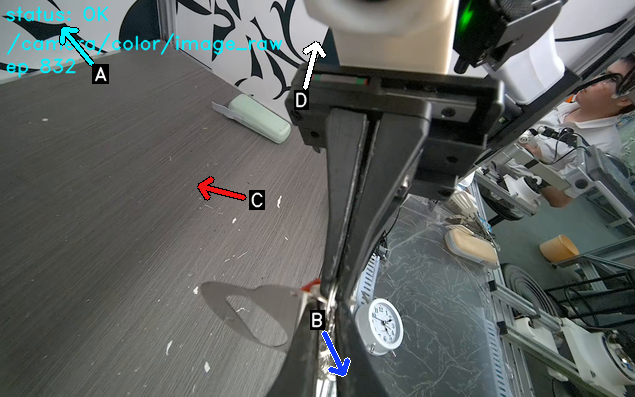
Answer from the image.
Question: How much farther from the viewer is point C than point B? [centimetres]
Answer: That's about 41.4 centimetres.

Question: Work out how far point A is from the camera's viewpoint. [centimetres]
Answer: The camera is 49.7 centimetres from point A.

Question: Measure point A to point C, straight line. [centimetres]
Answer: About 45.9 centimetres apart.

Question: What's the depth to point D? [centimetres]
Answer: About 62.4 centimetres.

